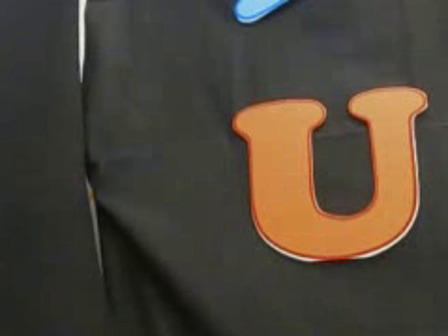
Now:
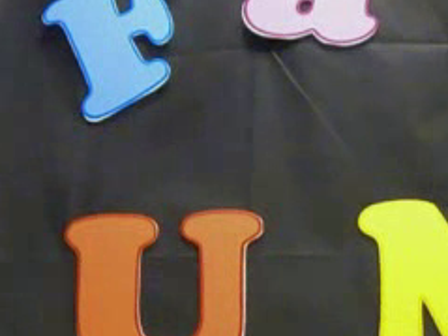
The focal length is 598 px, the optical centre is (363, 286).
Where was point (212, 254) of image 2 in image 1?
[381, 128]
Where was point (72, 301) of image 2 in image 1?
[245, 184]
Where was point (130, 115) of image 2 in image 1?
[282, 13]
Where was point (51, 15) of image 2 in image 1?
out of view
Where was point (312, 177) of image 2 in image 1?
out of view
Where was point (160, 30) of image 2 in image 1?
out of view
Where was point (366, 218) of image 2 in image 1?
out of view
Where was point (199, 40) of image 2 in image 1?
out of view
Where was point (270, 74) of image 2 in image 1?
out of view
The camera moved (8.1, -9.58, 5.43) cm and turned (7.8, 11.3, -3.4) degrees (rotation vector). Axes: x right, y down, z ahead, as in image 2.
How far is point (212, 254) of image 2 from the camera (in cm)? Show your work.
Same point in image 1: (381, 128)
Lens distortion: too large to triangulate
Estimated depth ≈ 82.8 cm
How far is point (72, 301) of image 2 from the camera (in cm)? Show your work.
Same point in image 1: (245, 184)
Lens distortion: too large to triangulate
Estimated depth ≈ 80.3 cm
